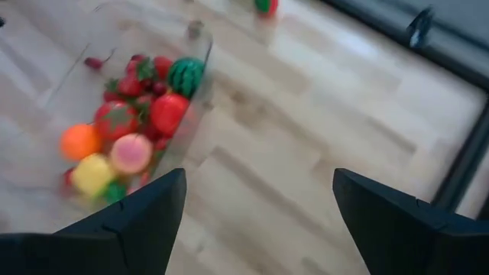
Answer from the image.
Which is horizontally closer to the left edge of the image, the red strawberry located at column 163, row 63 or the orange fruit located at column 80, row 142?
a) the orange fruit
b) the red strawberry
a
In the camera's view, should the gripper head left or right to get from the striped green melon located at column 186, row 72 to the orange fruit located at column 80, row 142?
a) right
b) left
b
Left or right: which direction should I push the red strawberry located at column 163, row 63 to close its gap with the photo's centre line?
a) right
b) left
a
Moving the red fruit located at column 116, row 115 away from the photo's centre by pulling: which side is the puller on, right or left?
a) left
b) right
a
